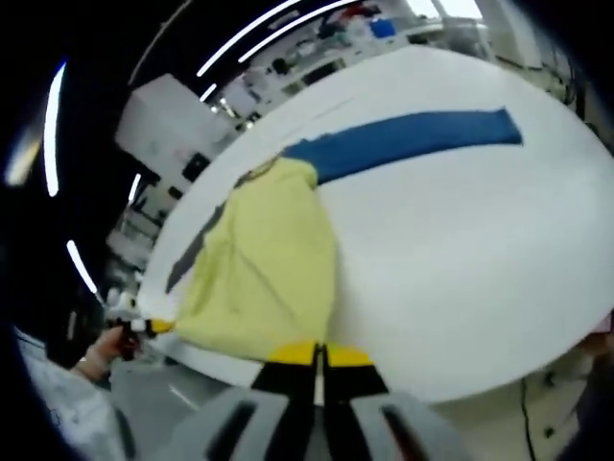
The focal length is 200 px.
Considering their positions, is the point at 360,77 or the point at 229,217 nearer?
the point at 229,217

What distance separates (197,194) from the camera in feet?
3.039

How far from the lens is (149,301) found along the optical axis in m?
0.689

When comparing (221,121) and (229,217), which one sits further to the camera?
(221,121)

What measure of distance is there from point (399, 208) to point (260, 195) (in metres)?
0.271

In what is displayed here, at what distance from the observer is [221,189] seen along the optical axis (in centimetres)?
61.8

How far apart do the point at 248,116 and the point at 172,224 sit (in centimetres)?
180.5

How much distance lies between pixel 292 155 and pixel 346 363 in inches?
15.53

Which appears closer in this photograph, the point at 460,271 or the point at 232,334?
the point at 460,271

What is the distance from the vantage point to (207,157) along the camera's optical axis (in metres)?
2.409

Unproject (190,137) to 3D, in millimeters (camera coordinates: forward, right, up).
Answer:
(2145, -1807, 1574)

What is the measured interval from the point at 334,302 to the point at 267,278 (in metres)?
0.090

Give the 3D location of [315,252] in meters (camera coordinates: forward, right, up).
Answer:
(0.214, -0.002, -0.005)

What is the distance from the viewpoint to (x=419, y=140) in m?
0.209

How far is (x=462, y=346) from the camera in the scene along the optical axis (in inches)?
3.89

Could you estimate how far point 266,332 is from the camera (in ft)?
0.605

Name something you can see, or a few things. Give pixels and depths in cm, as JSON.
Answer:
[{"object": "blue strip", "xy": [413, 134], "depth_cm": 22.0}]

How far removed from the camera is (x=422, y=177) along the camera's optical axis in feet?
0.605
